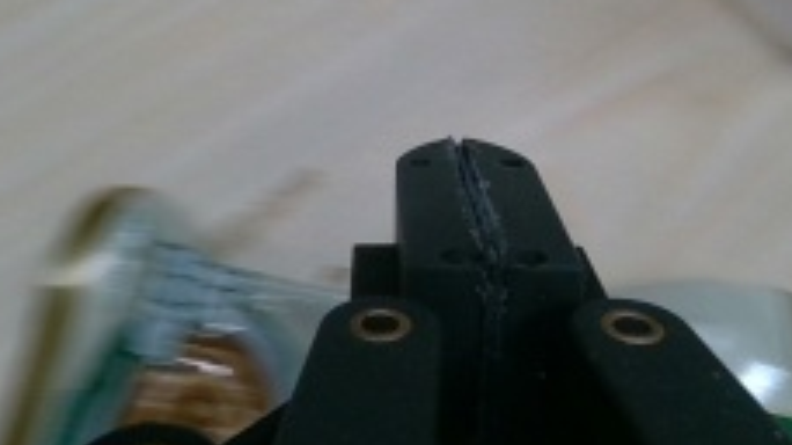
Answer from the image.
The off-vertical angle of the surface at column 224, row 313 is 87°.
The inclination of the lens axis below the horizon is 70°.
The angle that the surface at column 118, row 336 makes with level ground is 18°.
